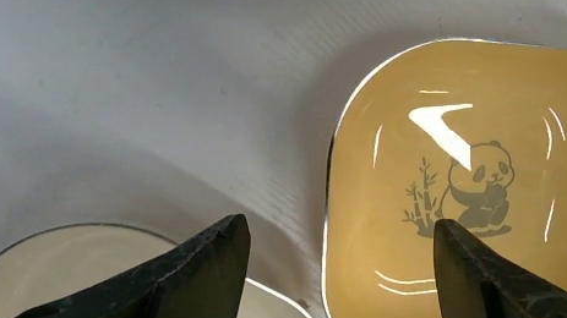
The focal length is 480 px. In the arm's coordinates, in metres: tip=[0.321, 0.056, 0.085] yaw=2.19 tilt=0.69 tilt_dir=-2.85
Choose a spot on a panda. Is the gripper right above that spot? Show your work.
Panda: at (475, 201)
Spot straight below the gripper: (306, 178)
Offset right in the image ≈ 0.082 m
Offset up in the image ≈ -0.016 m
Image right, in the arm's axes = (cos(yaw), sin(yaw)) = (cos(2.19), sin(2.19)) = (-0.580, 0.814)
Image up, in the arm's axes = (-sin(yaw), cos(yaw)) = (-0.814, -0.580)
Move = offset right × image right + offset up × image up = 0.082 × (-0.580, 0.814) + (-0.016) × (-0.814, -0.580) = (-0.035, 0.076) m
Target = tip + move = (0.321, 0.056) + (-0.035, 0.076) = (0.286, 0.132) m
Distance to move = √((-0.035)² + 0.076²) = 0.084 m
Lined up (within 0.02 m)? 0.084 ≥ 0.02, so no
